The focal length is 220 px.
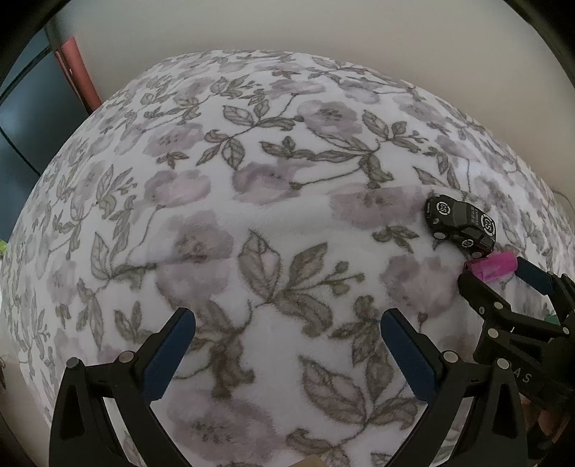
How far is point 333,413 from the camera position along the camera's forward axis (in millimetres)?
101

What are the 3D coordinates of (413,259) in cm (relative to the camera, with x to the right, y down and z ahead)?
(8.8, 0.8, 13.7)

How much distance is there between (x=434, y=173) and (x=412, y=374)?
17.7 centimetres

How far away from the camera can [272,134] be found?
18.5cm

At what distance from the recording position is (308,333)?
12.1cm

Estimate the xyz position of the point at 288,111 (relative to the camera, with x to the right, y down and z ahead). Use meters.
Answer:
(0.001, -0.141, 0.200)

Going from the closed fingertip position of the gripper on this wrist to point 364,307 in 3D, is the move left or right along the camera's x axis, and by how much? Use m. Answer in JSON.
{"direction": "right", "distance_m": 0.048}

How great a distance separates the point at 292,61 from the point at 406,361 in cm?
39.4

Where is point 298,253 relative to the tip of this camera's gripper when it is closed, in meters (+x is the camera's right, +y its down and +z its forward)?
(0.008, -0.031, 0.008)

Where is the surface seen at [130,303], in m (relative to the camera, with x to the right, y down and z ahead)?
(-0.114, 0.041, 0.129)

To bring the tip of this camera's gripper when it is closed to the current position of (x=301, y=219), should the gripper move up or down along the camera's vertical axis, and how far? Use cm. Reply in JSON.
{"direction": "up", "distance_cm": 5.2}

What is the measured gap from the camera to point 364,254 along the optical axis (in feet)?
0.454

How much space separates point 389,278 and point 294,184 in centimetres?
9.6

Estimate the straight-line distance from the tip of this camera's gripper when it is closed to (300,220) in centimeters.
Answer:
5.4

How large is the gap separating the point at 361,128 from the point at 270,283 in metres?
0.172

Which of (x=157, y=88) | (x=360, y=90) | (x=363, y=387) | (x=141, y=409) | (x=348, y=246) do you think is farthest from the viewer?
(x=157, y=88)

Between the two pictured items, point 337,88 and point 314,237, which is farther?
point 337,88

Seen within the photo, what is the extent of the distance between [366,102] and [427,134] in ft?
0.267

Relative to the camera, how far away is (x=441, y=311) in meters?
0.121

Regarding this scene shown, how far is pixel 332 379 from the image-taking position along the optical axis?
11.0 cm

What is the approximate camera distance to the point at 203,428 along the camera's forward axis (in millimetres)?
97

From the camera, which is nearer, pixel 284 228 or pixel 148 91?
pixel 284 228

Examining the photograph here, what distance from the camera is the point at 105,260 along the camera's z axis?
14.2 centimetres

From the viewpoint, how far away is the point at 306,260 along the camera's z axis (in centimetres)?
13.7

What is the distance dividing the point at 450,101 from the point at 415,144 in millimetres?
209

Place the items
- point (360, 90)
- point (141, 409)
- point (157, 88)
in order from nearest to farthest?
point (141, 409), point (360, 90), point (157, 88)

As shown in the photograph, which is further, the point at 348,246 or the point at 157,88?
the point at 157,88
